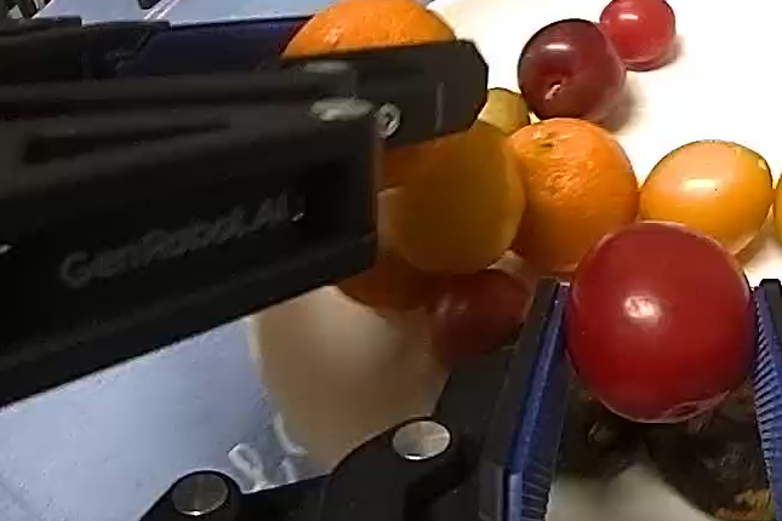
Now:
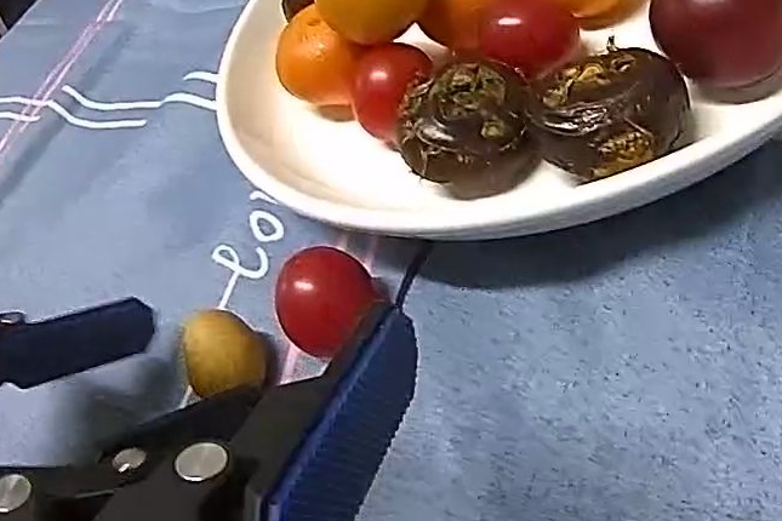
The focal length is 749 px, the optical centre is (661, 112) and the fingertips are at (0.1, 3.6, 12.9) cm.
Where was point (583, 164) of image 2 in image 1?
[706, 497]
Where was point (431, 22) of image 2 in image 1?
[518, 242]
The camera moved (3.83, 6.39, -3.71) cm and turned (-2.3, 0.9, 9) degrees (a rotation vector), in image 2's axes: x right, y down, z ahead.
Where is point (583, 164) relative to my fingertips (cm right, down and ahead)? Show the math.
In image 1: (706, 497)
Lens distortion: too large to triangulate
Estimated depth: about 18.7 cm
Right of the camera = (x - centre x) * depth / focal length = (583 - 661) * 18.7 / 749 = -1.9 cm
Down from the camera = (y - centre y) * depth / focal length = (164 - 112) * 18.7 / 749 = 1.3 cm
From the fingertips = (right, down, depth) - fingertips = (-1.9, 1.3, 18.7) - (0.1, 3.6, 12.9) = (-2.0, -2.3, 5.8) cm
Is that point where the fingertips would close? no
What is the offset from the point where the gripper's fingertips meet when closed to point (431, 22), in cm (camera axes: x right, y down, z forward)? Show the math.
In image 1: (518, 242)
Lens distortion: small
Without the rotation = (518, 242) rotated by (2.3, -0.9, -9) degrees = (527, 233)
Shift in y = 233 - 22 = 211 px
Pixels from centre = 233 - 112 = 121 px
Depth = (focal length * move down - pixels from centre * move ahead) / shift = (749 * 6.39 - 121 * (-3.71)) / 211 = (4786.11 - (-448.91)) / 211 = 5235.02 / 211 = 24.8 cm
Right of the camera: about -7.9 cm
Down from the camera: about -3.1 cm
From the fingertips = (right, down, depth) - fingertips = (-7.9, -3.1, 24.8) - (0.1, 3.6, 12.9) = (-8.0, -6.7, 11.9) cm
Is that point where the fingertips would close? no
